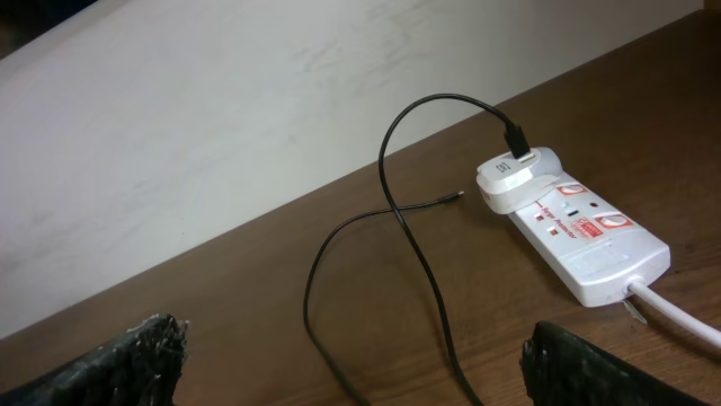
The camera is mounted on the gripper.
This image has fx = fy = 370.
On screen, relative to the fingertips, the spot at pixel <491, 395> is lower.
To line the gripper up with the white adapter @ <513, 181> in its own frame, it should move 0.13 m right and 0.04 m down.
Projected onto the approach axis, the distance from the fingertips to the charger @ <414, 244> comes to 0.26 m.
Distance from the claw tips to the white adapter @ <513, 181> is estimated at 0.27 m.
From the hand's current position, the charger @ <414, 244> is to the right.
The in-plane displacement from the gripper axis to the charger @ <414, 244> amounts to 0.06 m right and 0.13 m down.
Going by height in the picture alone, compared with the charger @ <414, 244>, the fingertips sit lower.
